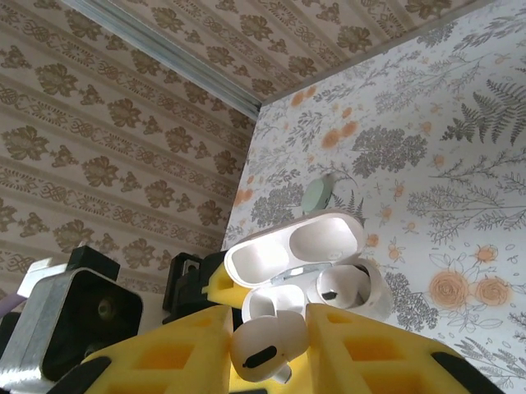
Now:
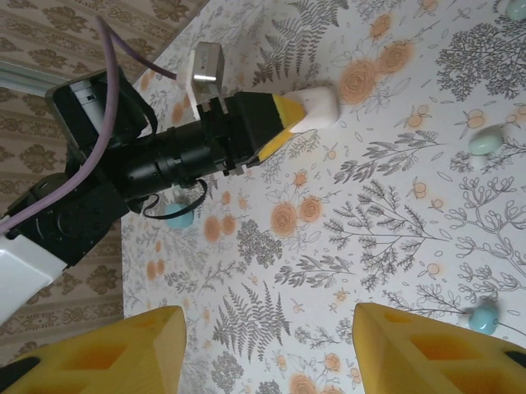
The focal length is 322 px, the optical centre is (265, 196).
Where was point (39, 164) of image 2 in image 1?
[178, 145]
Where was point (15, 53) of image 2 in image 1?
[196, 45]
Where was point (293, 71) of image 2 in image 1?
[505, 139]
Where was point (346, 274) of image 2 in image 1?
out of view
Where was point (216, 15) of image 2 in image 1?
[409, 58]
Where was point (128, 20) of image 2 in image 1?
[309, 41]
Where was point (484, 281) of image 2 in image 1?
out of view
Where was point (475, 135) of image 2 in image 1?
out of view
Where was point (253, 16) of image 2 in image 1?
[460, 71]
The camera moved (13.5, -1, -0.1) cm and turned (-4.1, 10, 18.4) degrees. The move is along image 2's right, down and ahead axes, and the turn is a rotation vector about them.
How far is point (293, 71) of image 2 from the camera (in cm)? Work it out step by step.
In image 1: (505, 139)
Lens distortion: small
With the camera's turn undone = (505, 139) rotated by (4.1, -10, -18.4) degrees = (402, 63)
Parallax in x = 402 - 293 = 109 px
Pixels from centre = 402 - 265 = 137 px
Depth = (focal length * move right - pixels from centre * move ahead) / parallax = (322 * 13.5 - 137 * (-0.1)) / 109 = (4347 - (-13.7)) / 109 = 4360.7 / 109 = 40.0 cm
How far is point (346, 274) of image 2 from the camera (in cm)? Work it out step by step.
In image 1: out of view, so can't triangulate
Depth by eye: about 32.4 cm
